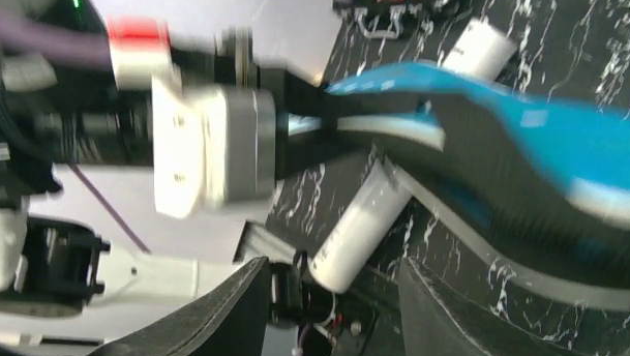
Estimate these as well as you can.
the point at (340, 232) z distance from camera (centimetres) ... 60.5
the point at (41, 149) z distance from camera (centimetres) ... 24.7
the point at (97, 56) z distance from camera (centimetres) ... 17.0
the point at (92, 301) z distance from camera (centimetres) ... 45.5
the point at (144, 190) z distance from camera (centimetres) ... 80.4
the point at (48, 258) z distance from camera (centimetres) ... 43.5
